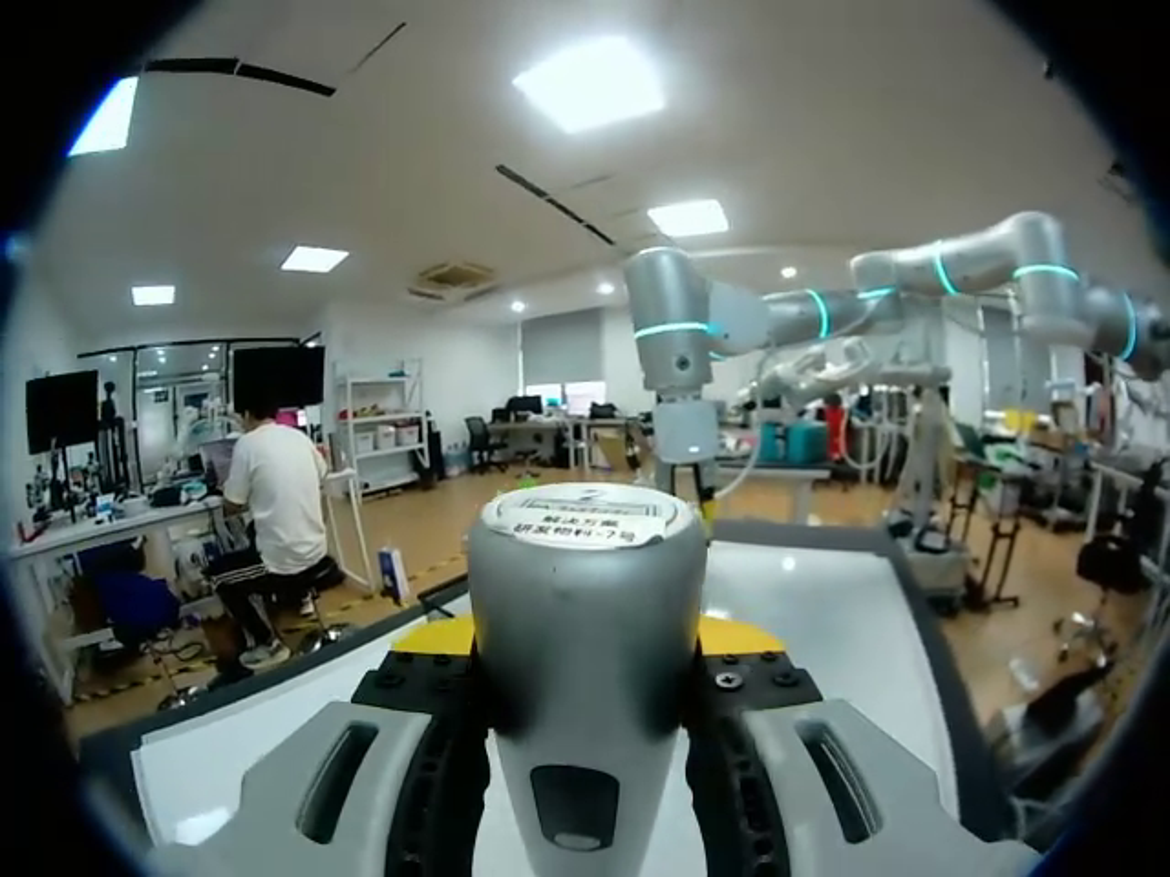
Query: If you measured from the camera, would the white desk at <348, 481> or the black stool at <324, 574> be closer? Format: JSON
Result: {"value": "black stool"}
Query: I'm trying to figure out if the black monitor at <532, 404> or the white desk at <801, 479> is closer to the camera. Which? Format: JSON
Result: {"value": "white desk"}
